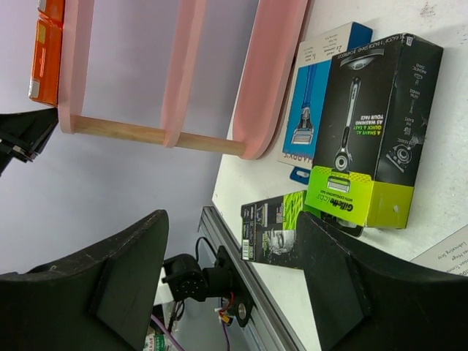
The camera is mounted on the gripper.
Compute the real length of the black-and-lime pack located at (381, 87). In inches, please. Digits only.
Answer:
7.1
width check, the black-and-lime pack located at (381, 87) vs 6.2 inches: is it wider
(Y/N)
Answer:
N
